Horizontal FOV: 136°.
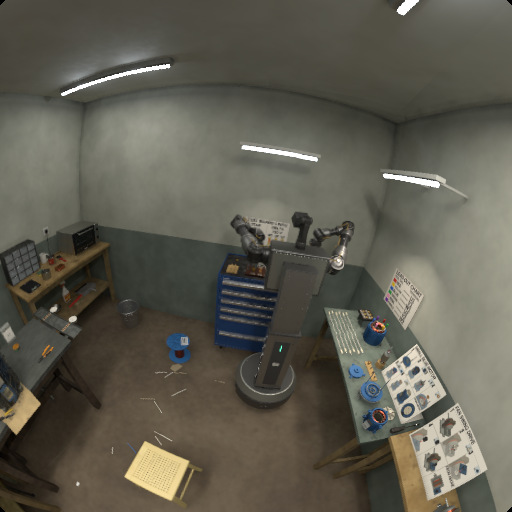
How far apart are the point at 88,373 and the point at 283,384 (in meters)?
1.87

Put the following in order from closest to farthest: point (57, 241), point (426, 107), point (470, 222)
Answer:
point (470, 222), point (426, 107), point (57, 241)

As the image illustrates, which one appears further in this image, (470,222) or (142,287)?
(142,287)

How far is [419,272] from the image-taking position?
1.22 metres

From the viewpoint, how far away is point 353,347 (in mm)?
1351

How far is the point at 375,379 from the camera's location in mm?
1070

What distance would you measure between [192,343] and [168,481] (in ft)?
5.22

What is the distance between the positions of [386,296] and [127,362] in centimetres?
250.7

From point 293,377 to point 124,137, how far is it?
9.394 ft

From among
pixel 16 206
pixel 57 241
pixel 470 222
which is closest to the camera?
pixel 470 222

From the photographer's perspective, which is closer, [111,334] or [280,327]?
[280,327]

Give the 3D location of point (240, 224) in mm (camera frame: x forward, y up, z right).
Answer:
(1507, 222, -109)

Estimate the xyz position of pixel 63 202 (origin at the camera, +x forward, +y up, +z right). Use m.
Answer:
(1.750, 0.621, -2.233)

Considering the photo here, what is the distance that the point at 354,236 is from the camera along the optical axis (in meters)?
2.00

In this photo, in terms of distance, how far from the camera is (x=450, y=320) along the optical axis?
0.84 metres

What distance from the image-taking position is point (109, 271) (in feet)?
7.52

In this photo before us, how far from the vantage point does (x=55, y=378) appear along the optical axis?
41.09 inches

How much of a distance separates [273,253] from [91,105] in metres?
2.68

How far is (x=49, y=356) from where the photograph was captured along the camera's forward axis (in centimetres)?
77.2

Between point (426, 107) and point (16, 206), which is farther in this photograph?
point (16, 206)

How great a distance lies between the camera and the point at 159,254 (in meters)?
2.22

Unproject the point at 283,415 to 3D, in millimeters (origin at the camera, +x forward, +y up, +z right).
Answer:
(1522, -1394, 240)

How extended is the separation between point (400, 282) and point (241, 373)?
1.50 meters
